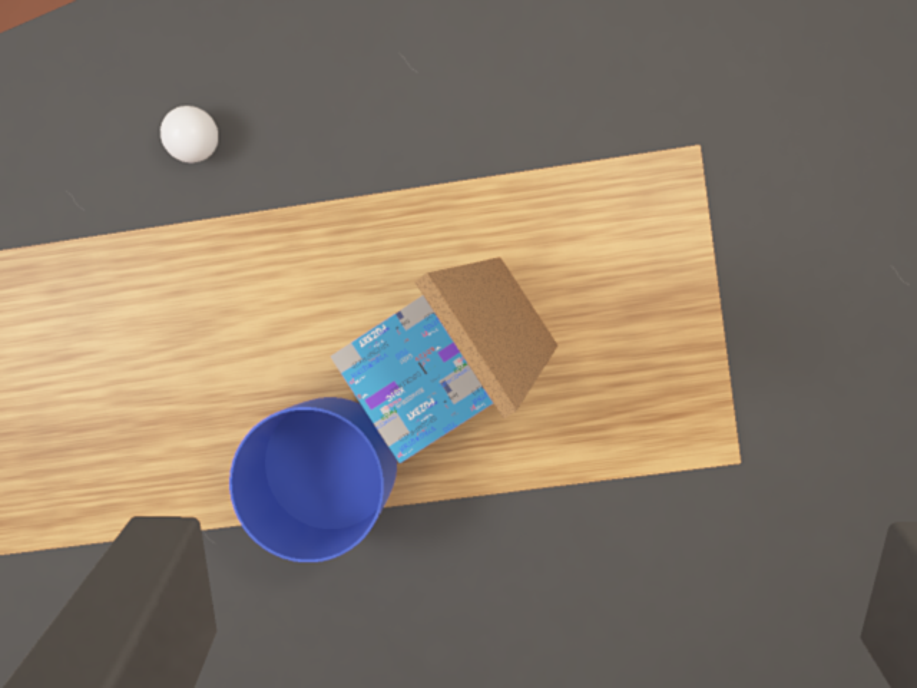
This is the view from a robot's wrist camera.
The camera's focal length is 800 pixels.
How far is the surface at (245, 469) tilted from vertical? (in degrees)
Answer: about 1 degree
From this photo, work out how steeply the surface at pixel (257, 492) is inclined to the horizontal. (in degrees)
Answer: about 89 degrees
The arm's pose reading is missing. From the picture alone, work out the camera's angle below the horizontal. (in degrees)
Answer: about 86 degrees
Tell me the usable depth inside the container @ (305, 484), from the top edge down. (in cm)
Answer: about 7.0 centimeters
